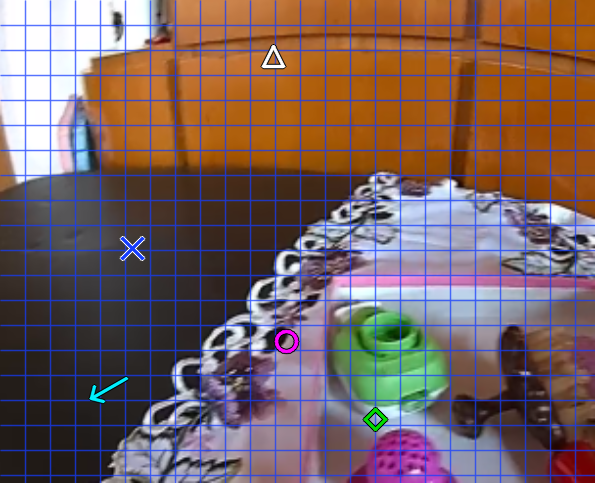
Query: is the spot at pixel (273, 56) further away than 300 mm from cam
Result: yes
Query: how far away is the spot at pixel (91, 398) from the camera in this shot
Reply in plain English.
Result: That's 298 mm.
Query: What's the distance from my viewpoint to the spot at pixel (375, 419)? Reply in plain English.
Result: Somewhere near 243 mm.
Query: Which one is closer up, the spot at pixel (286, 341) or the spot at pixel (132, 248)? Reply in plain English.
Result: The spot at pixel (286, 341) sits closer.
